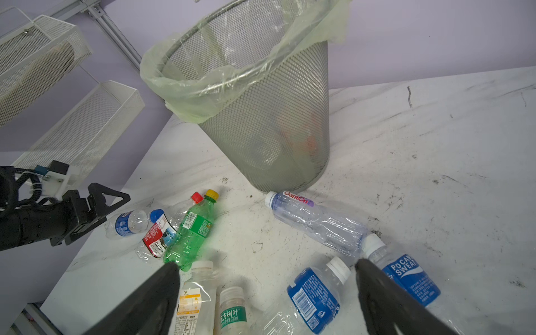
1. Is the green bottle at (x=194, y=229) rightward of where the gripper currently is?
No
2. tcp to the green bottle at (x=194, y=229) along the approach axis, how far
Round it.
23cm from the fingertips.
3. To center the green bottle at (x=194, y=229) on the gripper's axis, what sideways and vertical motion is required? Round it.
Go 14cm to the left and 20cm down.
